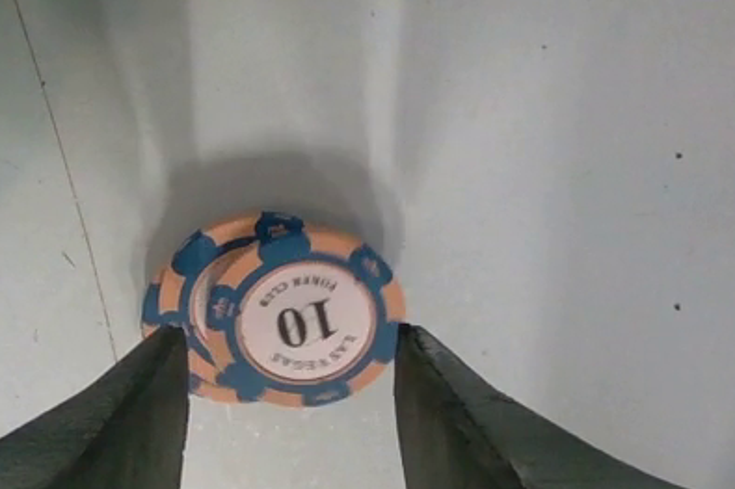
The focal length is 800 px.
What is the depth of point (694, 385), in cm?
18.6
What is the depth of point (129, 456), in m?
0.095
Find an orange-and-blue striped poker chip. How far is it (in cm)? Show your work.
Position in the image: (306, 303)
Edges: (205, 316), (404, 316)
Size in the image = 404 - 205 = 199 px
True size ≈ 4.1 cm
Depth = focal length * true size / size in the image = 800 * 4.1 / 199 = 16.5 cm
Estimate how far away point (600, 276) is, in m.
0.171
